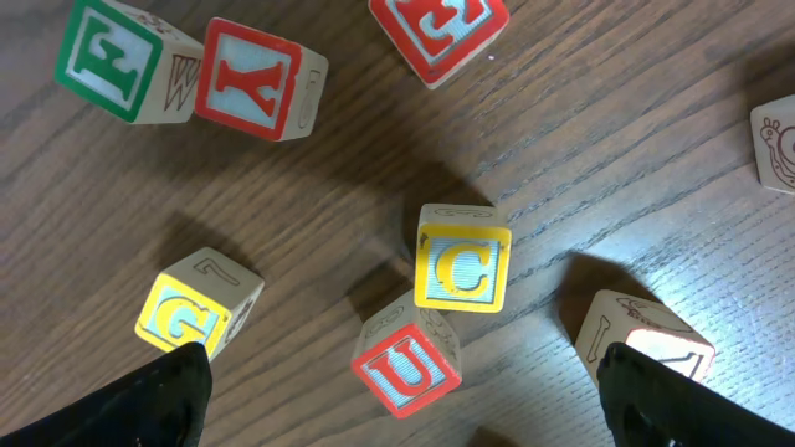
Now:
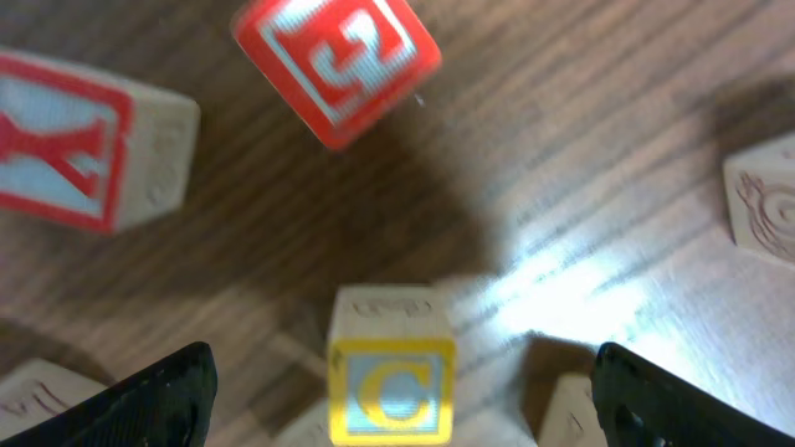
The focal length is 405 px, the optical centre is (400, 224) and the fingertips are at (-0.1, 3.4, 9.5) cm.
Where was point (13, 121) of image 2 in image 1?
[228, 64]
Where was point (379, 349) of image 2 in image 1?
[454, 233]
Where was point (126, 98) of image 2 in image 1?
[297, 48]
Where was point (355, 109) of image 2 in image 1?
[447, 56]
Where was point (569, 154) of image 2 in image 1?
[611, 101]
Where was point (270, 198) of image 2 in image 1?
[374, 131]
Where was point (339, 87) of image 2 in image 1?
[436, 40]
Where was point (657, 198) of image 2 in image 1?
[689, 139]
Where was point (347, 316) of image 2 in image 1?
[429, 215]
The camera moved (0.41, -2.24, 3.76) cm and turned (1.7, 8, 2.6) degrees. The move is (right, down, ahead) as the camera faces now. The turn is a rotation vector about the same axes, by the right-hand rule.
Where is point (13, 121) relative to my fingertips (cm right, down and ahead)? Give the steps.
Match in image 1: (228, 64)
Lens distortion: small
With the camera's turn undone = (228, 64) rotated by (-1.7, -8, -2.6) degrees = (152, 76)
Parallax in x = 152 - 13 = 139 px
Pixels from centre = 152 - 400 = -248 px
Depth = (focal length × move right - pixels from centre × move ahead) / parallax = (405 × 0.41 - (-248) × 3.76) / 139 = (166.05 - (-932.48)) / 139 = 1098.53 / 139 = 7.9 cm
Right of the camera = (x - centre x) × depth / focal length = (13 - 400) × 7.9 / 405 = -7.5 cm
Down from the camera = (y - centre y) × depth / focal length = (121 - 224) × 7.9 / 405 = -2.0 cm
From the fingertips = (right, down, depth) - fingertips = (-7.5, -2.0, 7.9) - (-0.1, 3.4, 9.5) = (-7.4, -5.4, -1.6) cm
Between the fingers? no
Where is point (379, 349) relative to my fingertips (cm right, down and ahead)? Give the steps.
Match in image 1: (454, 233)
Lens distortion: small
With the camera's turn undone = (454, 233) rotated by (-1.7, -8, -2.6) degrees = (398, 244)
Parallax in y = 244 - 349 = -105 px
Pixels from centre = 244 - 224 = 20 px
Depth = (focal length × move down - pixels from centre × move ahead) / parallax = (405 × (-2.24) - 20 × 3.76) / (-105) = (-907.2 - 75.2) / (-105) = -982.4 / (-105) = 9.4 cm
Right of the camera = (x - centre x) × depth / focal length = (379 - 400) × 9.4 / 405 = -0.5 cm
Down from the camera = (y - centre y) × depth / focal length = (349 - 224) × 9.4 / 405 = 2.9 cm
From the fingertips = (right, down, depth) - fingertips = (-0.5, 2.9, 9.4) - (-0.1, 3.4, 9.5) = (-0.4, -0.5, -0.1) cm
Between the fingers? yes
